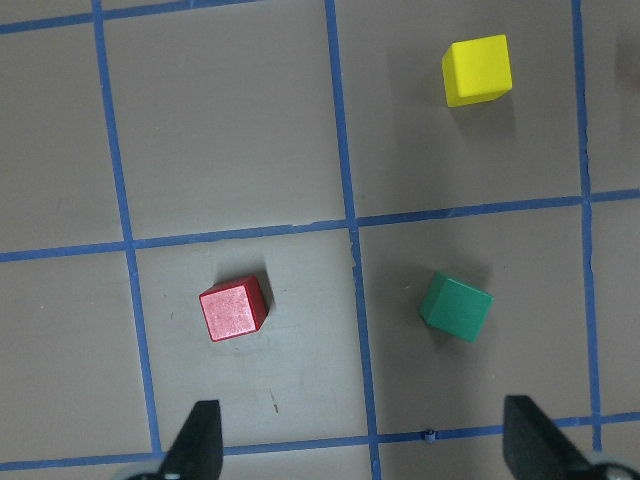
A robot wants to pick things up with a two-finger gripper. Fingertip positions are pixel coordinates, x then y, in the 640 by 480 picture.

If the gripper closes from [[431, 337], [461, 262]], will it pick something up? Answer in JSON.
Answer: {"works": true}

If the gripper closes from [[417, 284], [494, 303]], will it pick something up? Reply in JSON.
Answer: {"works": true}

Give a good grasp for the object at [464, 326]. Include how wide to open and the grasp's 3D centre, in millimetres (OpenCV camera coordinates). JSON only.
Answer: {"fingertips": [[412, 292], [492, 314]], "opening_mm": 85, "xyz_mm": [132, 63, 474]}

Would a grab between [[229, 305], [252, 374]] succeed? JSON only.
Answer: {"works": false, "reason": "finger_hits_object"}

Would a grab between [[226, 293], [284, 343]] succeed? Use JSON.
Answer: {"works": false, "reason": "finger_hits_object"}

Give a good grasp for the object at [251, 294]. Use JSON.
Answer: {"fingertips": [[220, 269], [249, 342]]}

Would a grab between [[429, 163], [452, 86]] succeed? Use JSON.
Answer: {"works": false, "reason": "finger_hits_object"}

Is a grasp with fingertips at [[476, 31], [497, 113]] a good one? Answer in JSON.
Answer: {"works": true}

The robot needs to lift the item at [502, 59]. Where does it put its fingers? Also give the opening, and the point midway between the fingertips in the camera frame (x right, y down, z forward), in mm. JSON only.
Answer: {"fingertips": [[470, 37], [482, 112]], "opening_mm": 72, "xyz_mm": [149, -161, 448]}

